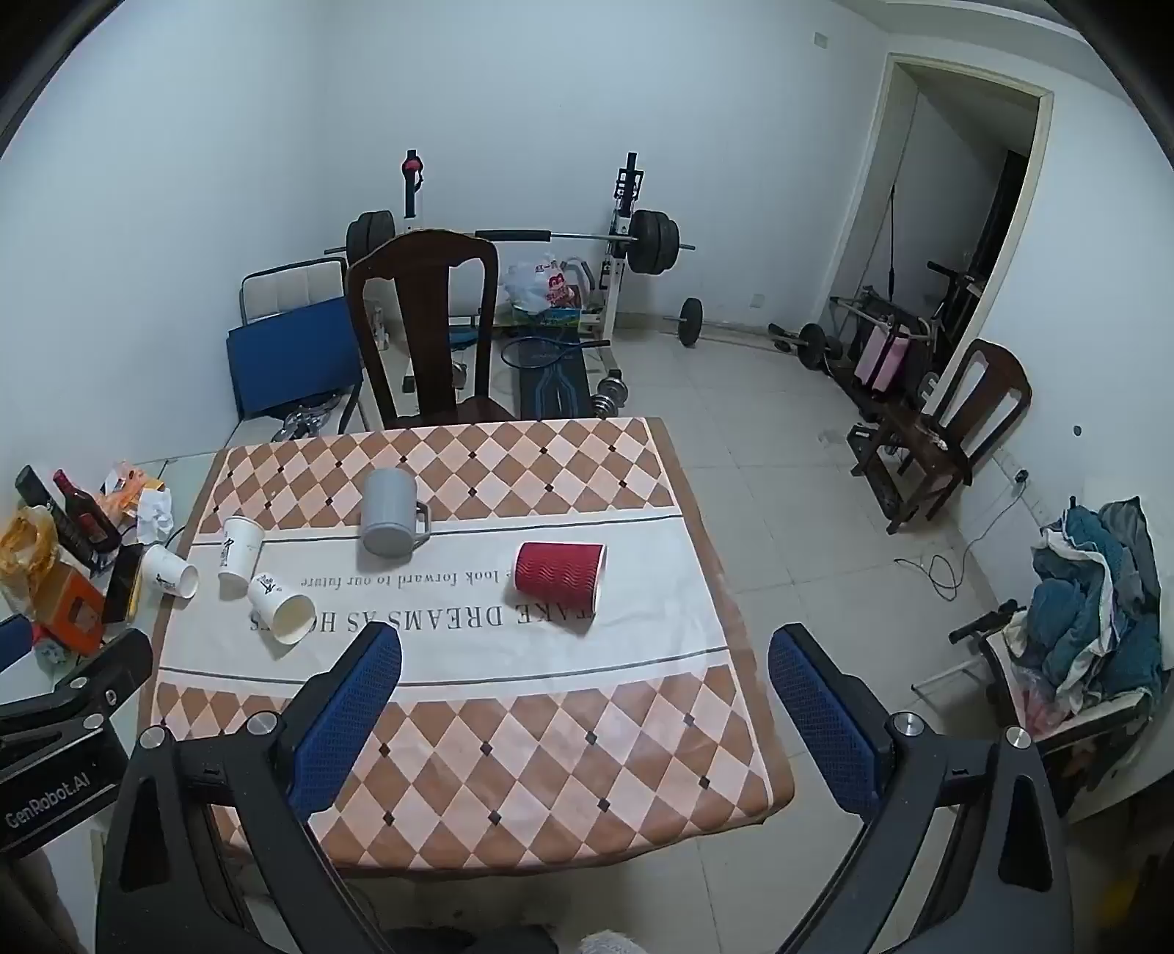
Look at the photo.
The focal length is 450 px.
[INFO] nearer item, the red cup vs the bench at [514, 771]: The bench
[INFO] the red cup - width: 111mm
